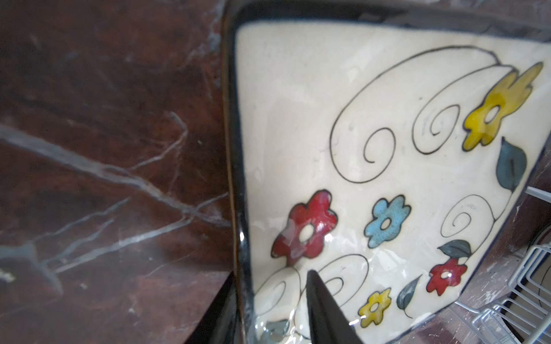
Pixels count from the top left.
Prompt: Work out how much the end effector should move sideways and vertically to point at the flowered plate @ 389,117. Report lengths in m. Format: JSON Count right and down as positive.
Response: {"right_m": 0.053, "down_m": -0.069}

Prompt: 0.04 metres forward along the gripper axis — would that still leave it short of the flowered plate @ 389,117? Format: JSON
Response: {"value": false}

